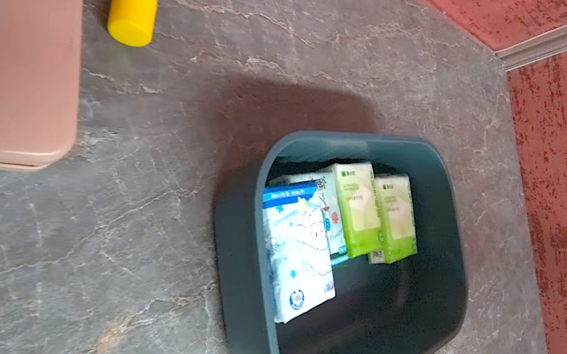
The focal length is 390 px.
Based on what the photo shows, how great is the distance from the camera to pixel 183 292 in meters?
0.25

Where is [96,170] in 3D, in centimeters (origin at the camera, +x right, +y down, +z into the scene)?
(-10.8, -0.4, 22.5)

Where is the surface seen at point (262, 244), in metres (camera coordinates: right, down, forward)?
(-0.012, 0.034, 0.214)

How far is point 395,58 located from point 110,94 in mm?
350

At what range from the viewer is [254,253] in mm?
215

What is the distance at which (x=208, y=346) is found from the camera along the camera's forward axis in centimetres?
25.5

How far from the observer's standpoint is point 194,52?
0.28m

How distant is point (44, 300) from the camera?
0.20m

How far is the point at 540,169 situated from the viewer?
2.437ft

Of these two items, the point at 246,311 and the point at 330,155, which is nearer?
the point at 246,311

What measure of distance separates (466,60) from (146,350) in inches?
23.87

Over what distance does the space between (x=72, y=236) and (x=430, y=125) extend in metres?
0.43

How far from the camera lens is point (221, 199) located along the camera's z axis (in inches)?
10.22

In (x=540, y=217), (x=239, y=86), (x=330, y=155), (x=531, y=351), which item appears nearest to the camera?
(x=239, y=86)

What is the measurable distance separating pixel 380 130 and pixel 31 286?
1.124 ft

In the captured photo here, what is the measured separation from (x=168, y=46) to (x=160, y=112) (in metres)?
0.05

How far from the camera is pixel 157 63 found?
26.1cm

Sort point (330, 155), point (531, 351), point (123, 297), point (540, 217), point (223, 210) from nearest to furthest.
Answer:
point (123, 297), point (223, 210), point (330, 155), point (531, 351), point (540, 217)

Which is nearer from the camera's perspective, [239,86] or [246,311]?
[246,311]

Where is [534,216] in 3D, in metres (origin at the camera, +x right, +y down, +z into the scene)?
(0.479, 0.069, 0.745)

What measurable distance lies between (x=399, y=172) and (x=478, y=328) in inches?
10.34

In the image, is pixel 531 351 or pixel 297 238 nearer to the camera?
pixel 297 238

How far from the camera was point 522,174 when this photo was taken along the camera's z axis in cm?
76.8
